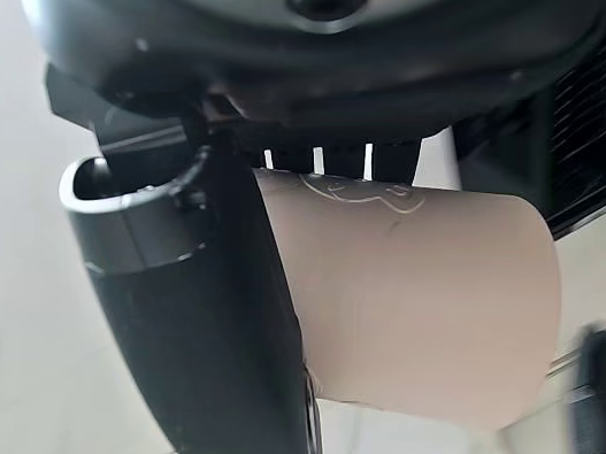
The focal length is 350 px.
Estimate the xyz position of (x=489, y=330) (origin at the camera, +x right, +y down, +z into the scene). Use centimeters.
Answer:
(5.2, 2.9, 9.8)

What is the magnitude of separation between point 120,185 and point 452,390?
0.101m

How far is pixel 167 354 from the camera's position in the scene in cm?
6.3

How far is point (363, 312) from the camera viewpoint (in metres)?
0.094

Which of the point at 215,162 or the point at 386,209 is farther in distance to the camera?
the point at 386,209

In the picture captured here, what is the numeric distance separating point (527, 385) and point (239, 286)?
0.301 feet

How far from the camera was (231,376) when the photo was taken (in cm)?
6.6

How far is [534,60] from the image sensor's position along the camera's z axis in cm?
5.4

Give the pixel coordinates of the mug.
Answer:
[412,299]

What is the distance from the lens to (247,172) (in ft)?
0.221

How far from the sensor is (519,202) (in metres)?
0.110

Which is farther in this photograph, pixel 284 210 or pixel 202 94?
pixel 284 210

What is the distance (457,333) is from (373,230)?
37 millimetres

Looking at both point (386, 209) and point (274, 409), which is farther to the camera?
point (386, 209)

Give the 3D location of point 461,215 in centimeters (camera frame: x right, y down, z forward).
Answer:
(4.8, -0.3, 10.6)

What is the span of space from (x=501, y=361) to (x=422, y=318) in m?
0.027

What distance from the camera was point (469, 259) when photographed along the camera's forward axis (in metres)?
0.100

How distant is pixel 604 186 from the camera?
44.5 cm
